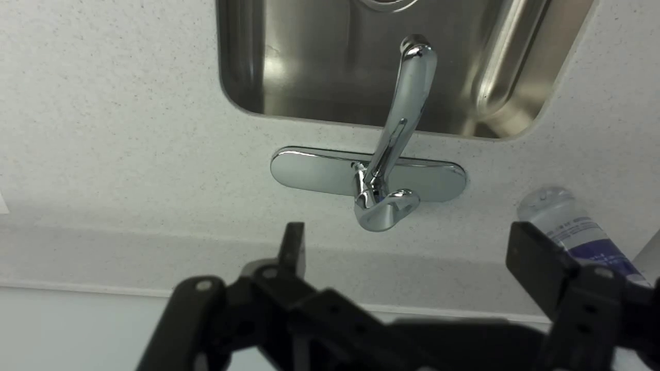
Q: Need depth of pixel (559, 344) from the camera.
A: I'd estimate 7.8 centimeters.
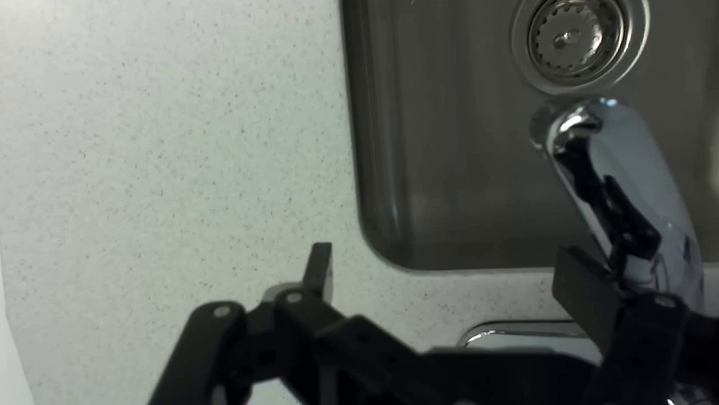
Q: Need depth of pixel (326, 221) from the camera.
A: I'd estimate 28.1 centimeters.
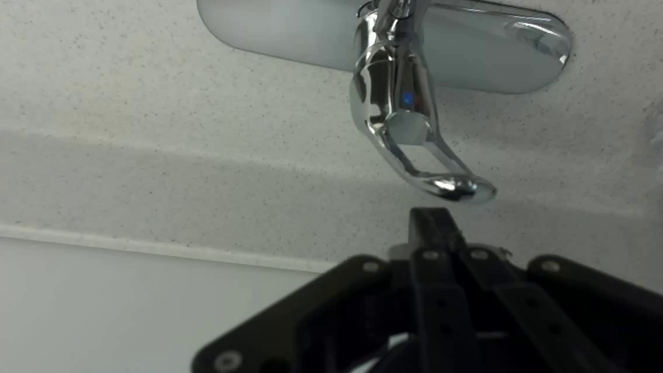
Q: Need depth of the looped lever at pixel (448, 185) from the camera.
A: I'd estimate 15.2 centimeters.
